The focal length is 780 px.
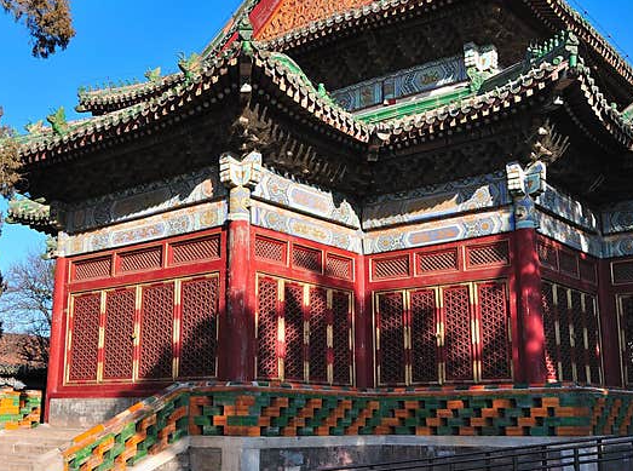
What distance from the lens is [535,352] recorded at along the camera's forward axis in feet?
40.1

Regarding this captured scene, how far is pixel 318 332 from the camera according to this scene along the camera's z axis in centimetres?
1325

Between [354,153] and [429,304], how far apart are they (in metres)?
2.92

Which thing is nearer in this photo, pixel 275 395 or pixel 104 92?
pixel 275 395

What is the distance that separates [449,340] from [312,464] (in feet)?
10.2

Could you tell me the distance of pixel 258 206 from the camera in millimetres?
12588

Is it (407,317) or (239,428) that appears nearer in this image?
(239,428)

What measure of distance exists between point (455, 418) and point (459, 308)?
182 cm

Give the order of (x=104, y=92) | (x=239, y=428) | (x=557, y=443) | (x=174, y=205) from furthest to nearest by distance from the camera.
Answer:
1. (x=104, y=92)
2. (x=174, y=205)
3. (x=239, y=428)
4. (x=557, y=443)

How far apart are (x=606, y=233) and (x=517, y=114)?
4.14 meters

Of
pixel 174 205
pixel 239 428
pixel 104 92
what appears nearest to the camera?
pixel 239 428

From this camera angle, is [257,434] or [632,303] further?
[632,303]

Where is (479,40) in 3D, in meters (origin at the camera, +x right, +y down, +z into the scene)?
(3.06, -3.66, 14.99)

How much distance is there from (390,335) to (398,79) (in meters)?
5.34

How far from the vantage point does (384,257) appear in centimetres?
1418

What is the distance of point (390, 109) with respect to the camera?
14.3m

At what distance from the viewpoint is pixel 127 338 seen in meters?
13.6

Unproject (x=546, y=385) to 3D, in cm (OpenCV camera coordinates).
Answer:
(352, 231, 1212)

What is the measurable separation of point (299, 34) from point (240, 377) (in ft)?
24.5

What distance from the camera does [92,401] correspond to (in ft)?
44.8

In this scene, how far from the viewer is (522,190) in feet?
41.6

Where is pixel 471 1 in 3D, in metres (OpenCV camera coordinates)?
(2.79, -4.22, 14.42)

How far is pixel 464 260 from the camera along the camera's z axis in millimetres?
13260
